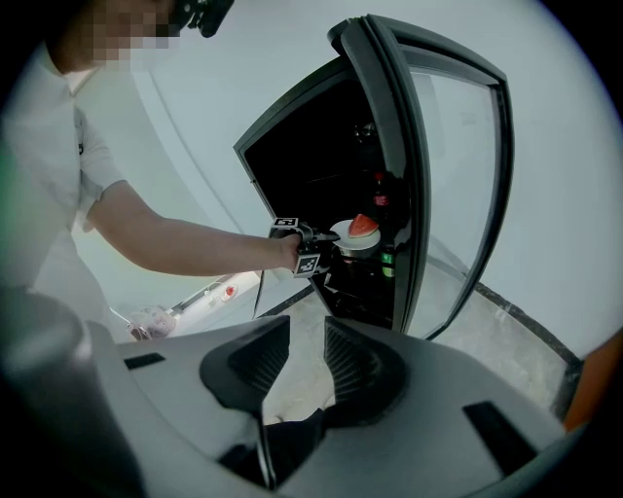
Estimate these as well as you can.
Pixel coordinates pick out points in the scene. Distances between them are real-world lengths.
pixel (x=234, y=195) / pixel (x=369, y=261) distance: 729 mm
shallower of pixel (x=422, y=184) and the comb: not in view
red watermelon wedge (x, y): (x=363, y=226)
